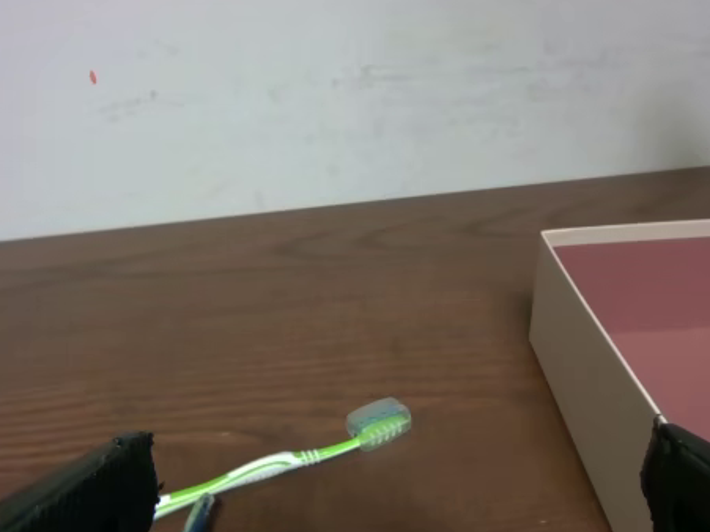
Can you tell how far pixel (462, 304) is from the camera? Use inches. Number only. -> 16.9
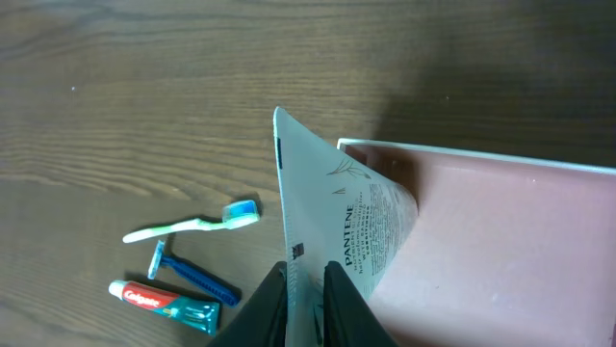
Can you tell how far pixel (61, 138) is from the camera? Use inches. Number only. -> 17.6
